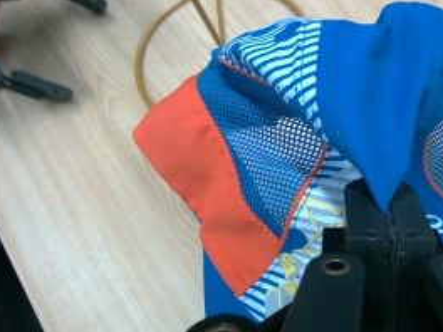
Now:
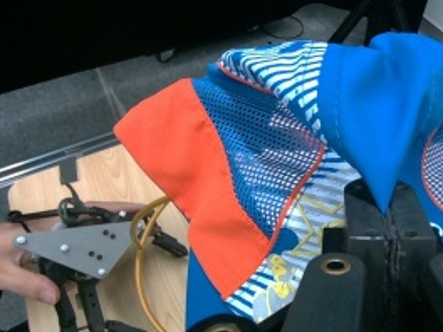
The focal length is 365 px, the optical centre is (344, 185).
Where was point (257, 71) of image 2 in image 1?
moved
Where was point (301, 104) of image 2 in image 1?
moved
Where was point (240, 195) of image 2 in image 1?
moved
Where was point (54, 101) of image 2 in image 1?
out of view
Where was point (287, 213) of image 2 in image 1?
moved
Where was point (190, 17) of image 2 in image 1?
out of view
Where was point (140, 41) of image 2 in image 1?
out of view
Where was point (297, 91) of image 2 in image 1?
moved
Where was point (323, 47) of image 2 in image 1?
moved
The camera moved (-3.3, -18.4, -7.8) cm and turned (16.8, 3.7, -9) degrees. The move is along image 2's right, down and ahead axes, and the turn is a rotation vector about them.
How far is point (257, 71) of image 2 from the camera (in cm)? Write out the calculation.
Same point in image 1: it moved, so can't triangulate
Depth ≈ 12.2 cm
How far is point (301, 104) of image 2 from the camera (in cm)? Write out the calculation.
Same point in image 1: it moved, so can't triangulate
Depth ≈ 10.9 cm
